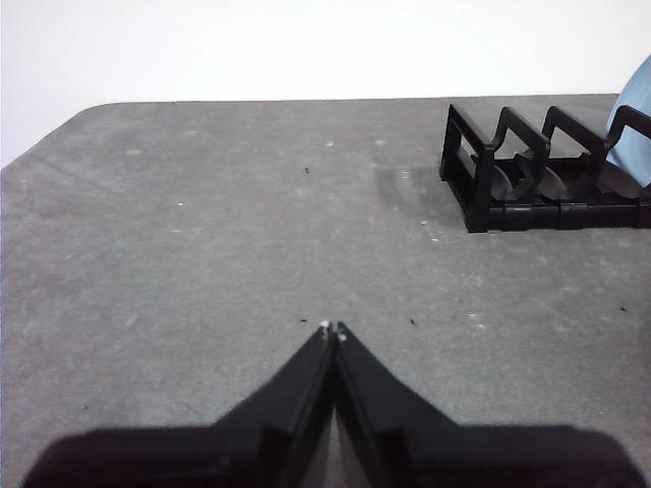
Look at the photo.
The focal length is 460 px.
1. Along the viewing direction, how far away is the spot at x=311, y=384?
approximately 0.09 m
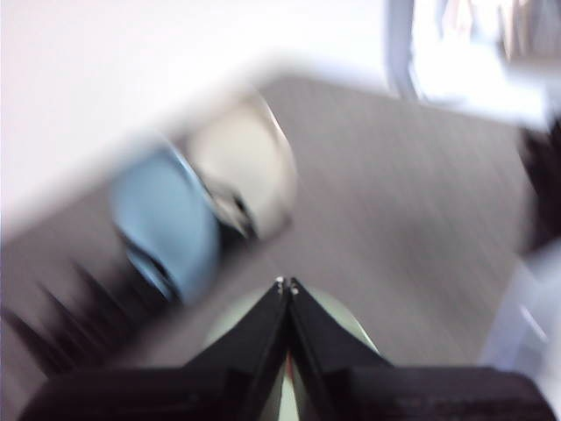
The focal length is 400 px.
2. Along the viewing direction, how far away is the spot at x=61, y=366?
approximately 0.51 m
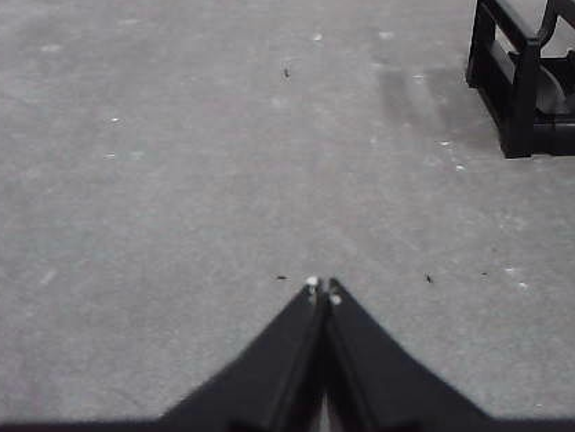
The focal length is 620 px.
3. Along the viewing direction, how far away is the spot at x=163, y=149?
approximately 0.42 m
